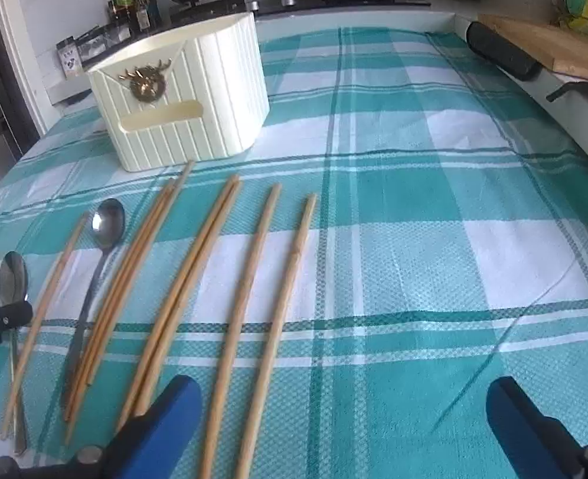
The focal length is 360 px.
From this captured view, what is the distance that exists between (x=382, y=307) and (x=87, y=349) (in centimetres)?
19.0

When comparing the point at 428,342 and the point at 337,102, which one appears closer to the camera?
the point at 428,342

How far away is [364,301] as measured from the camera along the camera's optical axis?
0.198 metres

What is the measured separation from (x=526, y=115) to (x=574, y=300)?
265 mm

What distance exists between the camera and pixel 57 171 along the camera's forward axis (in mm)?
435

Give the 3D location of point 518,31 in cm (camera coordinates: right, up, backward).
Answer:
(30.1, 30.7, -38.0)

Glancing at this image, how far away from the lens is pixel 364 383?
0.163m

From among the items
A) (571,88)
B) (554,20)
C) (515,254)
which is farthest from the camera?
(554,20)

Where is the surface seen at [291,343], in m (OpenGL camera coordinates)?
(-0.002, -0.055, -0.188)

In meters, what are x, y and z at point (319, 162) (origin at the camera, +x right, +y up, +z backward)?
(0.021, 0.067, -0.312)

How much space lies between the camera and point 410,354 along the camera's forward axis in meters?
0.170

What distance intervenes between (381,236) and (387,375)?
0.098 m

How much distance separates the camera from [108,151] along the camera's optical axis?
1.412 feet

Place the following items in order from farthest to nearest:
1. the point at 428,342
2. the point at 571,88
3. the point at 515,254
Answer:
1. the point at 571,88
2. the point at 515,254
3. the point at 428,342

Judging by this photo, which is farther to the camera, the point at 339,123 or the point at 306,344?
the point at 339,123

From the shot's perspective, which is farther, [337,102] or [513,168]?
[337,102]

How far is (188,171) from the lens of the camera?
33.6cm

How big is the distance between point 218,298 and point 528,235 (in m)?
0.210

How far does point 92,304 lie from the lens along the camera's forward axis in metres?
0.234

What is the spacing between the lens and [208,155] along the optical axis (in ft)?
1.130

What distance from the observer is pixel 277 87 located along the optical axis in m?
0.469

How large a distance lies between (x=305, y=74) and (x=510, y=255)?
407 mm

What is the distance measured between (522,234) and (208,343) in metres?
0.214
